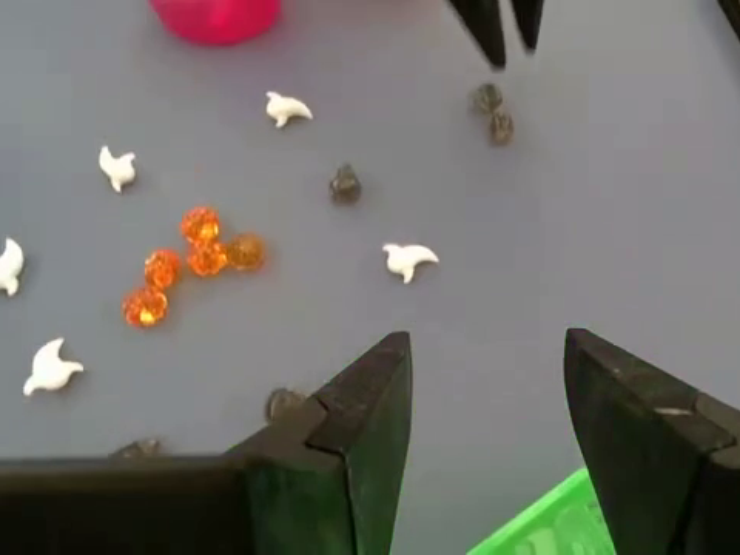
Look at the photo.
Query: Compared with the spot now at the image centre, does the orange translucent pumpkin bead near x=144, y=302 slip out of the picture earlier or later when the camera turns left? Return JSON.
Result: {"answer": "later"}
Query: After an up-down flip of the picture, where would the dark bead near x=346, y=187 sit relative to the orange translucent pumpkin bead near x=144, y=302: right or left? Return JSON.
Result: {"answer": "right"}
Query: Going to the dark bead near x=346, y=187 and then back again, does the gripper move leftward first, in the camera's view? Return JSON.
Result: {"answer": "yes"}
